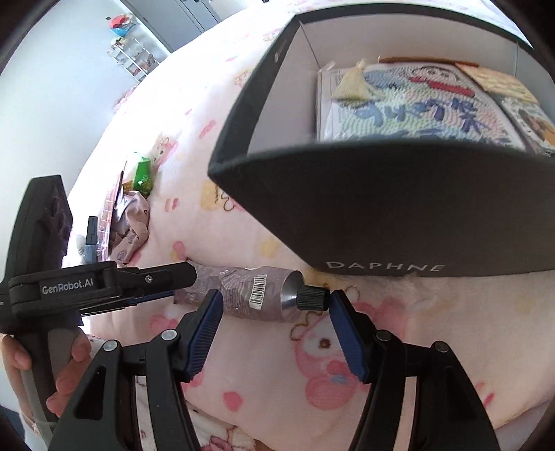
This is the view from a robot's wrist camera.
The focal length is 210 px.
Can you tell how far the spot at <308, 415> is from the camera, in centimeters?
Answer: From the viewpoint of this photo, the spot at <308, 415> is 9.9 cm away.
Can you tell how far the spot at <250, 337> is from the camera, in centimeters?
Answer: From the viewpoint of this photo, the spot at <250, 337> is 13.6 cm away.
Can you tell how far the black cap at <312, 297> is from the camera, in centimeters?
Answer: From the viewpoint of this photo, the black cap at <312, 297> is 11.1 cm away.
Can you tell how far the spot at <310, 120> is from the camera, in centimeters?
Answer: From the viewpoint of this photo, the spot at <310, 120> is 13.6 cm away.
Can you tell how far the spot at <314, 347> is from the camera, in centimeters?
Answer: From the viewpoint of this photo, the spot at <314, 347> is 12.1 cm away.
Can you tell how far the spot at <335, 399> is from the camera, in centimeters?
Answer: From the viewpoint of this photo, the spot at <335, 399> is 9.9 cm away.
